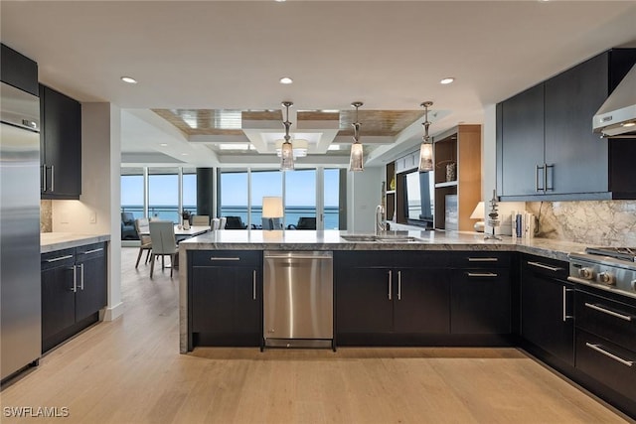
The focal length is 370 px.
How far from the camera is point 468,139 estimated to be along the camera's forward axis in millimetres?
5027

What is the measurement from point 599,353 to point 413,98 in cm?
261

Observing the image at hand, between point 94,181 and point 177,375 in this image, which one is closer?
point 177,375

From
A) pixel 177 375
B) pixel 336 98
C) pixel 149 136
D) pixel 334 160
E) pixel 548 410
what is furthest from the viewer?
pixel 334 160

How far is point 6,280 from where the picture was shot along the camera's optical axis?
8.02 feet

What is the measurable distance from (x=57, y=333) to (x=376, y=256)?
281cm

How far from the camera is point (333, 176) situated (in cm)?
1101

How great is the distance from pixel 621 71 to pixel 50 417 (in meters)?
4.26

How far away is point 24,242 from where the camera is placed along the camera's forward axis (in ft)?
8.55

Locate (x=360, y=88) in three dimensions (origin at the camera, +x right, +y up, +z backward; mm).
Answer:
(395, 1153, -3457)

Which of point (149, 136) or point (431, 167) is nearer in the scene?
point (431, 167)

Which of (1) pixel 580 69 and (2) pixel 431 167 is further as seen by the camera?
(2) pixel 431 167

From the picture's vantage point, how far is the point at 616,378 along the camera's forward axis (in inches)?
85.9

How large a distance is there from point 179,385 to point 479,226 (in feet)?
11.6

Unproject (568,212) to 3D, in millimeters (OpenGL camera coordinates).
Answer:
(2324, 0, -3420)

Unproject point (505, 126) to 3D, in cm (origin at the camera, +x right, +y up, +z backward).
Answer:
(191, 87, -377)

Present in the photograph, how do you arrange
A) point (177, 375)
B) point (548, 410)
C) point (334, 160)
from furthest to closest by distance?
point (334, 160), point (177, 375), point (548, 410)

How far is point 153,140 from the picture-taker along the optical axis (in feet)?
21.3

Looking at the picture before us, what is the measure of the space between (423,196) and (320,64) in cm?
404

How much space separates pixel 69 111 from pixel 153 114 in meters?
1.25

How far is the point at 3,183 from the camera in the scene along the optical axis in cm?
240

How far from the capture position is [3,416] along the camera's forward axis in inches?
84.2

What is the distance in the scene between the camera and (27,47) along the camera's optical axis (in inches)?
99.8
